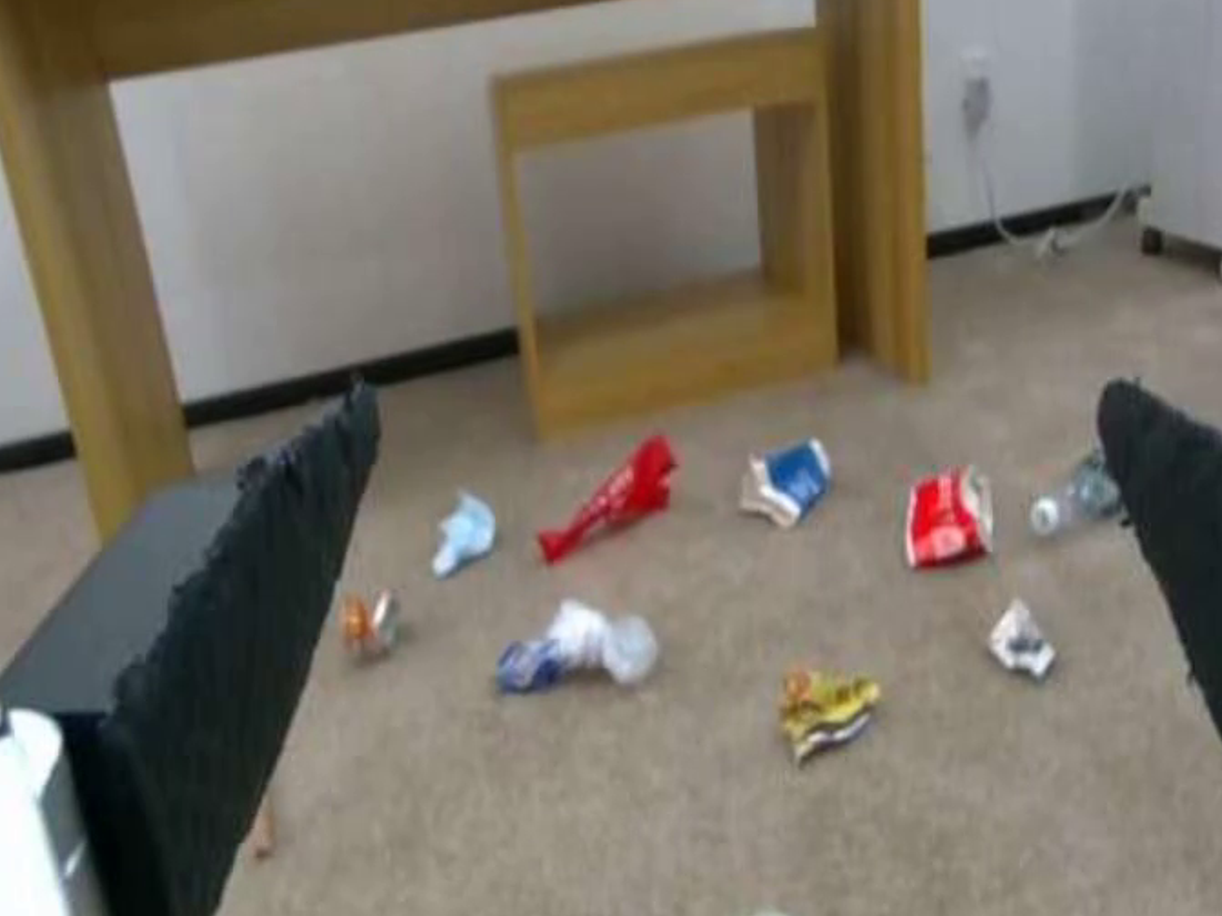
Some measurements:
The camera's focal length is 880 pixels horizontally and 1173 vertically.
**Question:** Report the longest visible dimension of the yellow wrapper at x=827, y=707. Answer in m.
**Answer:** I make the yellow wrapper at x=827, y=707 about 0.107 meters.

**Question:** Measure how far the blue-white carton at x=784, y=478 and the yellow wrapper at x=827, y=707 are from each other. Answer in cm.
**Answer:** 40.4 centimeters or so.

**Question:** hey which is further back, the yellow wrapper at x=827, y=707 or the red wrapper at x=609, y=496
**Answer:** The red wrapper is farther.

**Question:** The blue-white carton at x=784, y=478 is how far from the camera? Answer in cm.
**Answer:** It's roughly 122.9 centimeters from the lens.

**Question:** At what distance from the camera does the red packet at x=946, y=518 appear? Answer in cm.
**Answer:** I'd estimate 108.6 centimeters.

